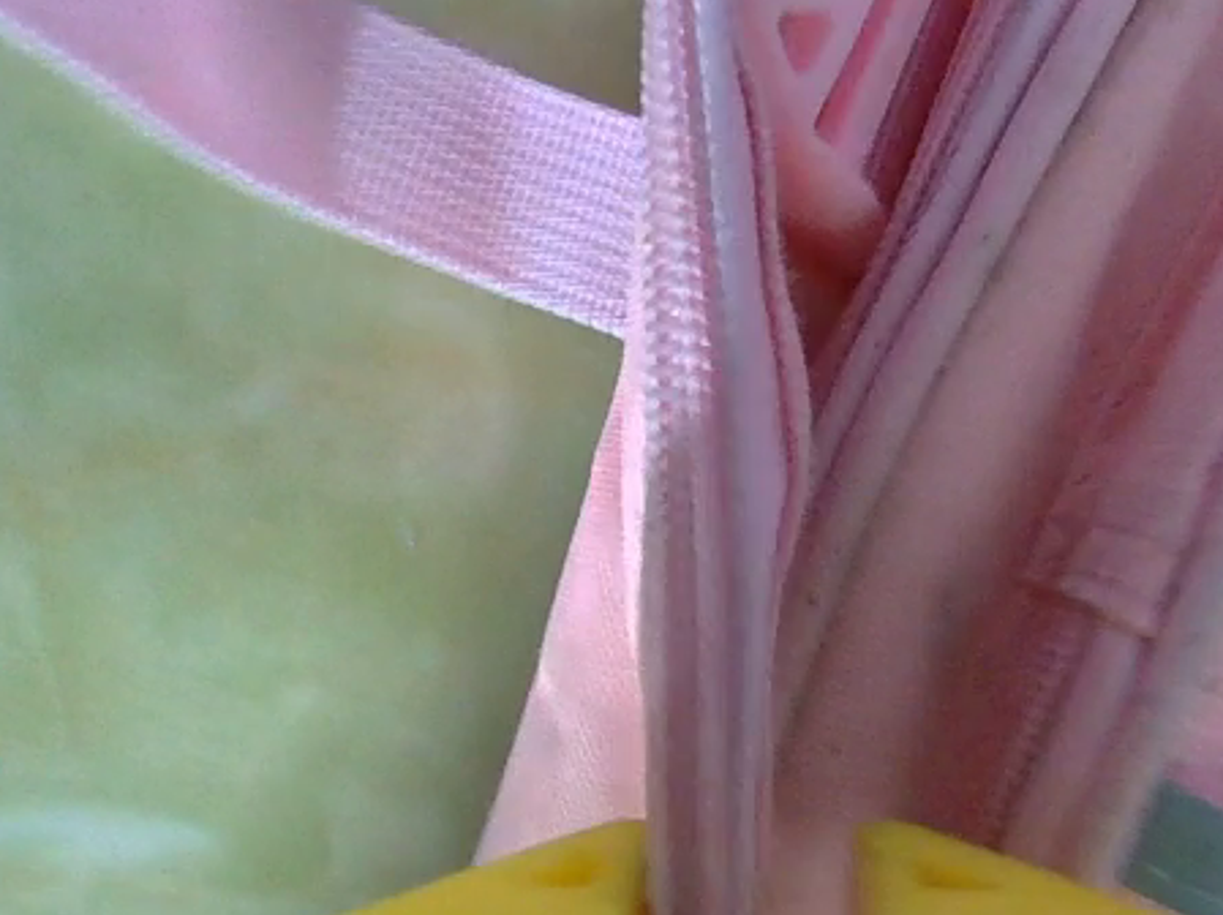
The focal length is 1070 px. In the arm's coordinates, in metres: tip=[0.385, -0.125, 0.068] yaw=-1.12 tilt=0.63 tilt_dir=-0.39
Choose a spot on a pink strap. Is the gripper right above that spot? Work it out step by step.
Pink strap: at (322, 104)
Going straight down, the gripper lands at: (582, 671)
Gap right in the image ≈ -0.029 m
Gap up in the image ≈ 0.069 m
Image right, in the arm's axes = (cos(yaw), sin(yaw)) = (cos(-1.12), sin(-1.12)) = (0.436, -0.900)
Image up, in the arm's axes = (-sin(yaw), cos(yaw)) = (0.900, 0.436)
Move = gap right · image right + gap up · image up = -0.029 · (0.436, -0.900) + 0.069 · (0.900, 0.436) = (0.049, 0.056) m
New position = tip + move = (0.385, -0.125) + (0.049, 0.056) = (0.434, -0.069) m
Length of the move = √(0.049² + 0.056²) = 0.074 m
Lined up (within 0.02 m)? 0.074 ≥ 0.02, so no
